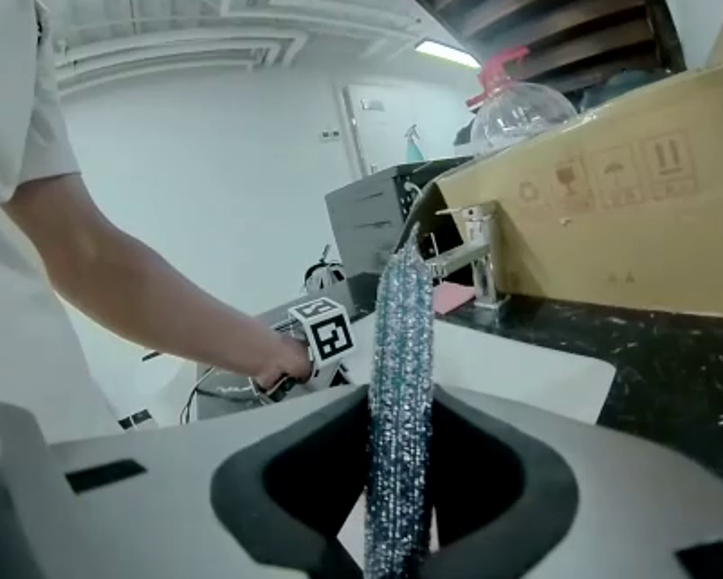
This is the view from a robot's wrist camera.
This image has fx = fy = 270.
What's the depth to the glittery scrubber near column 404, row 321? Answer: approx. 3.9 in
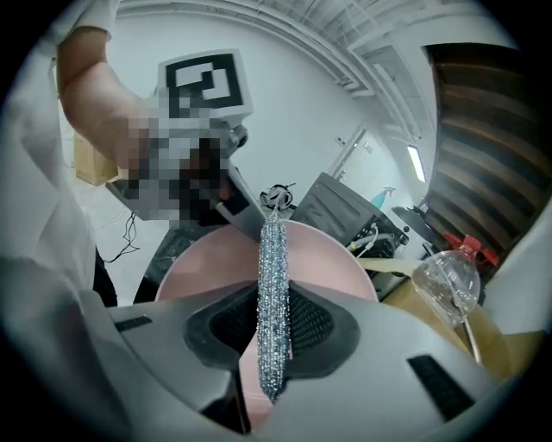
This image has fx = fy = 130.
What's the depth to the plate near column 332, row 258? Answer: approx. 6.0 in
